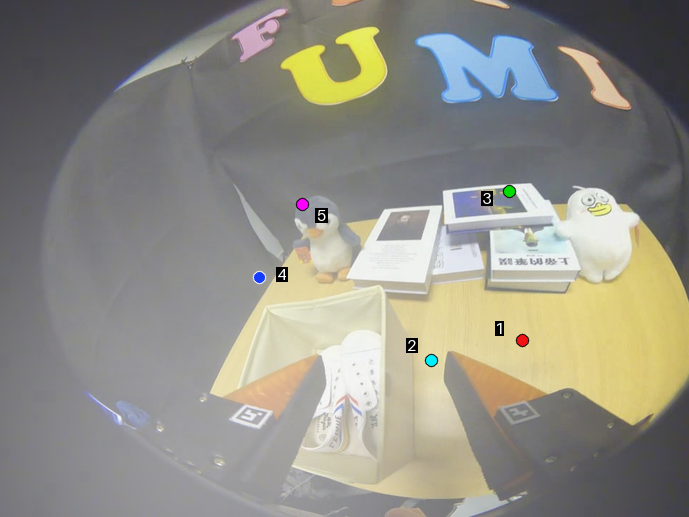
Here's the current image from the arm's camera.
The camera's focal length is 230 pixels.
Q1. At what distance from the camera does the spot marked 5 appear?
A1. The depth is 0.523 m.

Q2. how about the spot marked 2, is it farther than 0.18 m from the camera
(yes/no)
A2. Yes

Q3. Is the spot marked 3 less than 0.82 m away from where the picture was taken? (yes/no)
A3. Yes

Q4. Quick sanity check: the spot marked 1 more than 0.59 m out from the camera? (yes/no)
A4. No

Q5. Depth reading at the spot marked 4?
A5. That's 1.117 m.

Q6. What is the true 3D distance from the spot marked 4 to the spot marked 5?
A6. That's roughly 0.719 m.

